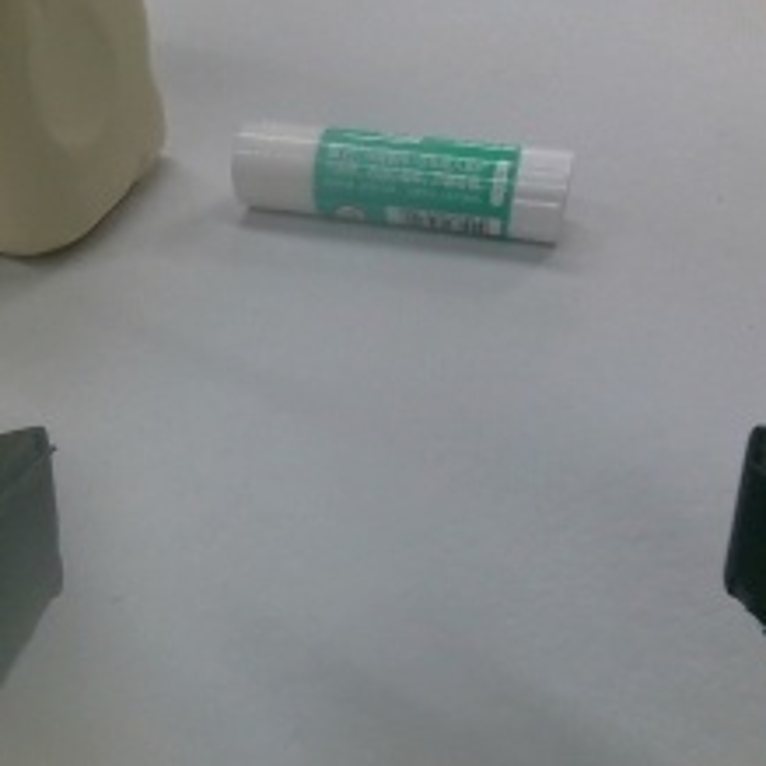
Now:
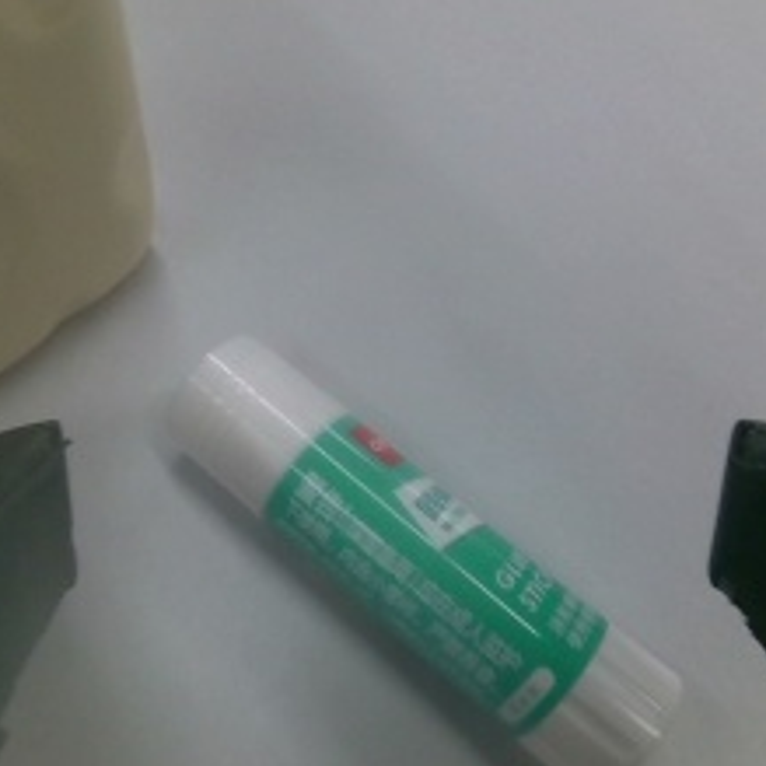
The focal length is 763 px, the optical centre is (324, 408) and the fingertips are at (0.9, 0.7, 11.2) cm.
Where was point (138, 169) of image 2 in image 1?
[154, 75]
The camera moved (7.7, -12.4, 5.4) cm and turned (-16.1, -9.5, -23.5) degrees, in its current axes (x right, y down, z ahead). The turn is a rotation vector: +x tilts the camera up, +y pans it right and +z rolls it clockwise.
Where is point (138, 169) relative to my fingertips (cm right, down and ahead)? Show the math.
Same point in image 1: (154, 75)
Lens distortion: small
Corrected for the turn = (154, 75) rotated by (16.1, 9.5, 23.5) degrees = (482, -239)
Parallax in y = -239 - 169 = -408 px
Pixels from centre = -239 - 408 = -647 px
Depth = (focal length * move down - pixels from centre * move ahead) / parallax = (763 * (-12.4) - (-647) * 5.4) / (-408) = (-9461.2 - (-3493.8)) / (-408) = -5967.4 / (-408) = 14.6 cm
Right of the camera = (x - centre x) * depth / focal length = (138 - 324) * 14.6 / 763 = -3.6 cm
Down from the camera = (y - centre y) * depth / focal length = (169 - 408) * 14.6 / 763 = -4.6 cm
Offset = (right, down, depth) - fingertips = (-3.6, -4.6, 14.6) - (0.9, 0.7, 11.2) = (-4.5, -5.3, 3.4) cm
Would the fingertips close on that exact spot? no
